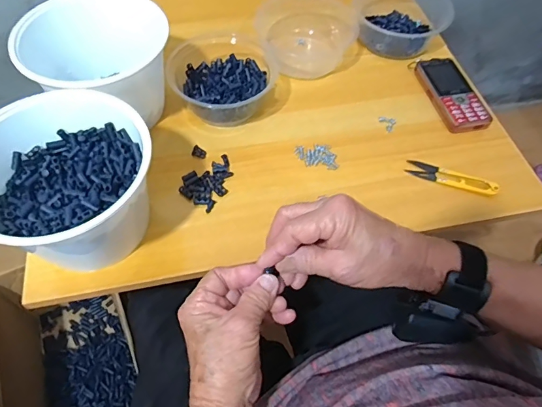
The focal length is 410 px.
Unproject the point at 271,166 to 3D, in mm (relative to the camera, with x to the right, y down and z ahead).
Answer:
(1, -46, 506)

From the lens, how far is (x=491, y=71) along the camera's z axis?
3.856 feet

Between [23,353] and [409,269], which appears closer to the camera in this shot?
[409,269]

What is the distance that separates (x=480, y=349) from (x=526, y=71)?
3.618 feet

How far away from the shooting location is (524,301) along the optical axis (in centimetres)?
32.7

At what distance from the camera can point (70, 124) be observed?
0.428 m

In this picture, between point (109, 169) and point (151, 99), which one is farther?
point (151, 99)

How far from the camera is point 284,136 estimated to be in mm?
533

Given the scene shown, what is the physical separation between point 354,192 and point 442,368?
224 millimetres

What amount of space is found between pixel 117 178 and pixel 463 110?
1.453 ft

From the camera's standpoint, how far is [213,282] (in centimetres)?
36.9

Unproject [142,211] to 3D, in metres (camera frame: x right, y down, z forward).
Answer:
(-0.140, 0.009, 0.445)

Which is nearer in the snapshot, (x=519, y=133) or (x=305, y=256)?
(x=305, y=256)

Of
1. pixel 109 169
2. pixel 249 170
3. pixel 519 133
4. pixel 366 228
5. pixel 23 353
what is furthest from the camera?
pixel 519 133

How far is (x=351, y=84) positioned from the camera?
1.950 ft

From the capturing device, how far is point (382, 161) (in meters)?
0.520

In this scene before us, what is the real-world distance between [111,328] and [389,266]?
717 mm

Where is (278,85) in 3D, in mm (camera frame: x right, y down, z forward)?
(10, -167, 583)

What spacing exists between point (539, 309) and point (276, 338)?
35.4cm

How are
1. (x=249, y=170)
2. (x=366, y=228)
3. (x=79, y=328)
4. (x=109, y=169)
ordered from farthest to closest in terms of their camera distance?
(x=79, y=328)
(x=249, y=170)
(x=109, y=169)
(x=366, y=228)

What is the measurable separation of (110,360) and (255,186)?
55.5 centimetres

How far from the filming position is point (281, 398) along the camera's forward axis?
0.400m

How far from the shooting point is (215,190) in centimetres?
48.1
